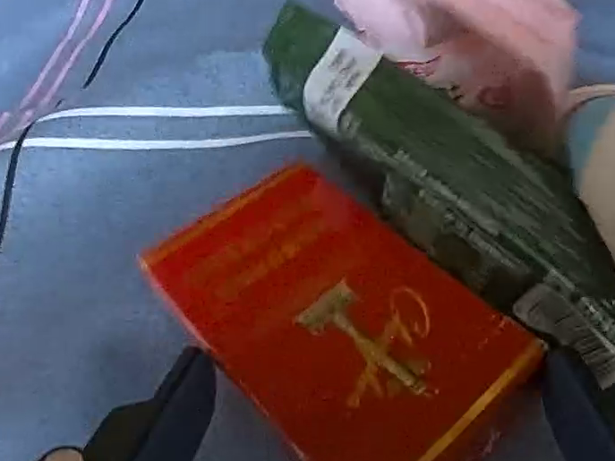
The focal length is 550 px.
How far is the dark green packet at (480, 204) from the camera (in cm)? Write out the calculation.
Actual span ≈ 3.4 cm
Edges: (431, 258), (530, 151)
Apparent span = sqrt((530 - 431)^2 + (258 - 151)^2) = 146 px
Depth = focal length * actual span / apparent span = 550 * 3.4 / 146 = 12.8 cm
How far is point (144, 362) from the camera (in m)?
0.137
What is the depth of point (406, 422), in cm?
10.0
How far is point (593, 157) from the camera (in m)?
0.110
